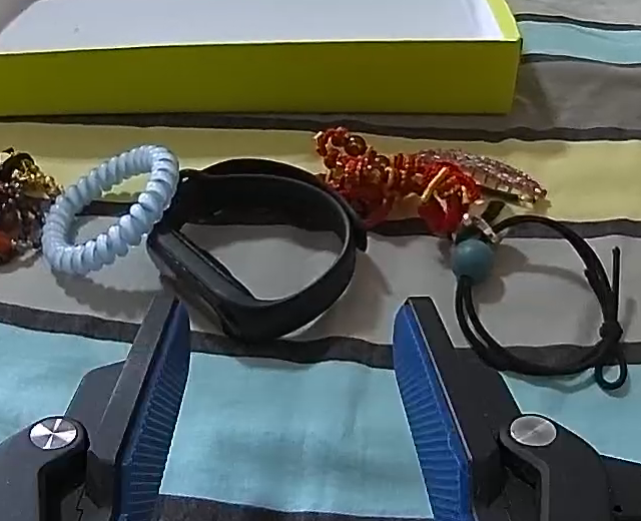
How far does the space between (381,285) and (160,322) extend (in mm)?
92

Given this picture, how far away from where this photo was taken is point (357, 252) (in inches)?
7.10

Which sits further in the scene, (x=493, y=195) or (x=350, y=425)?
(x=493, y=195)

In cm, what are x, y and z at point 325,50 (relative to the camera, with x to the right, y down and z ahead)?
(0.2, -7.7, 21.8)

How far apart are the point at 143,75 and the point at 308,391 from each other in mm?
143

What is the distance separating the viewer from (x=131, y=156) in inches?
8.21

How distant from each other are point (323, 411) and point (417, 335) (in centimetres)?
5.7

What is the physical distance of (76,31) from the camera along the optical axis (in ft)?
0.98

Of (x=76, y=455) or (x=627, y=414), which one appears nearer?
(x=76, y=455)

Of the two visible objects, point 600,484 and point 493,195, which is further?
point 493,195

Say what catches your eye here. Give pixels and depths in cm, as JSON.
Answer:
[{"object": "teal bead", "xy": [472, 258], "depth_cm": 18.1}]

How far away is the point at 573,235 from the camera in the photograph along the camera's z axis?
0.18 meters

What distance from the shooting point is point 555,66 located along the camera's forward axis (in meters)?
0.26

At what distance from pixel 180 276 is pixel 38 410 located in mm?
57

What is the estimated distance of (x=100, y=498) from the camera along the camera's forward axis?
73mm

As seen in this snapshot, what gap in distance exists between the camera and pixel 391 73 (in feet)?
0.74

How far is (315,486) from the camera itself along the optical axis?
0.469ft

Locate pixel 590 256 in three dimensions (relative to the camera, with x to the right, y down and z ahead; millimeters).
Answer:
(82, 1, 176)
